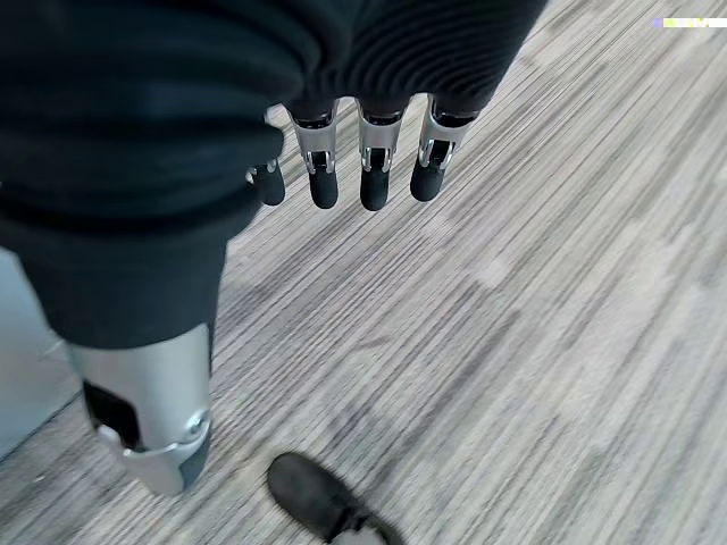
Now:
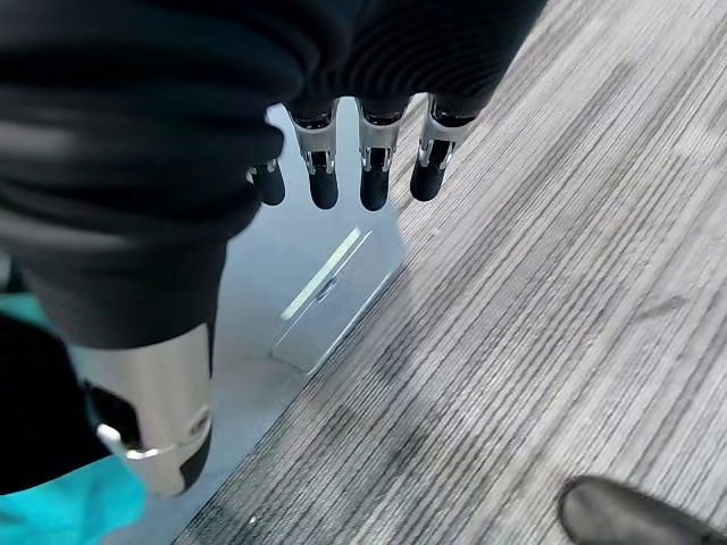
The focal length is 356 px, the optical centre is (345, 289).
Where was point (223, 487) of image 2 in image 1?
[16, 451]
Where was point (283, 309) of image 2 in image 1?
hidden
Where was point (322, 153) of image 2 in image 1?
on the gripper
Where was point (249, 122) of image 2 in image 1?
on the gripper
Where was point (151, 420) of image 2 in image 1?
on the gripper
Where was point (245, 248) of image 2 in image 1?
hidden
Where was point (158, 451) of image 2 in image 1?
on the gripper
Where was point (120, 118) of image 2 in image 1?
on the gripper
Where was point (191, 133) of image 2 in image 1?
on the gripper
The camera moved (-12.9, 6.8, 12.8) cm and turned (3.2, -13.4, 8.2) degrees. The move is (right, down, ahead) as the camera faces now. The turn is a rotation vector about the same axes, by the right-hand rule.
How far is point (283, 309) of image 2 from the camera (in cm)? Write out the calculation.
Match in image 1: hidden, so can't triangulate
Depth ~ 24.6 cm
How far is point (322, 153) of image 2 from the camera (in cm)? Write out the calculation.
Match in image 1: it moves with the camera, so can't triangulate
Depth ~ 14.4 cm
